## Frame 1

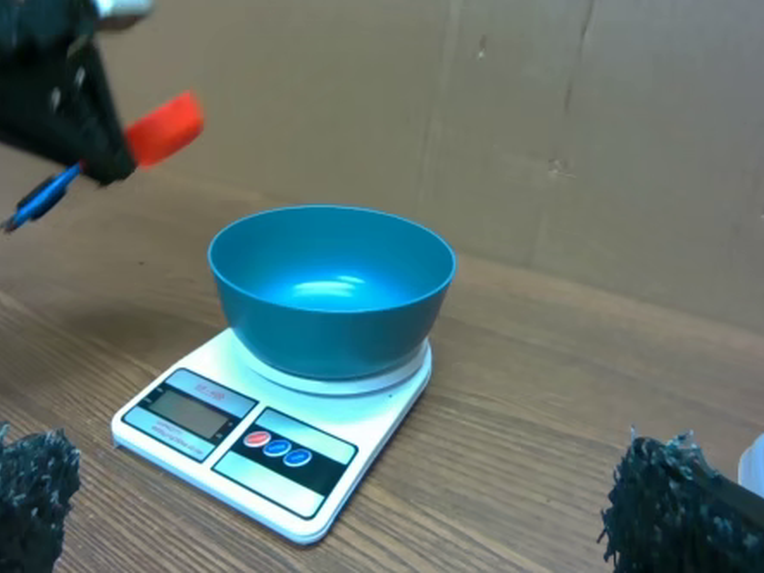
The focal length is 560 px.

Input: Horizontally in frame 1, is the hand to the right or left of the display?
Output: Right
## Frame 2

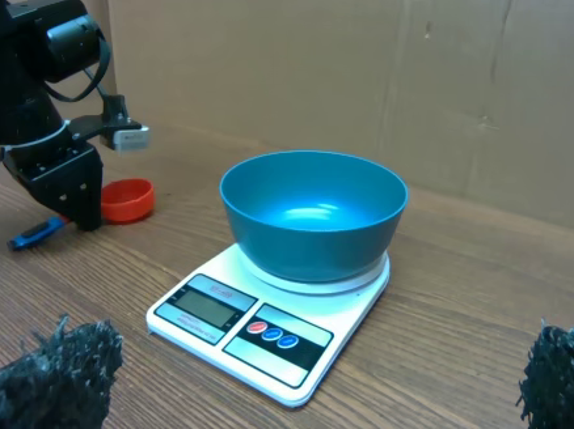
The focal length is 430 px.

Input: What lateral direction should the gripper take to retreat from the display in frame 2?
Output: Right
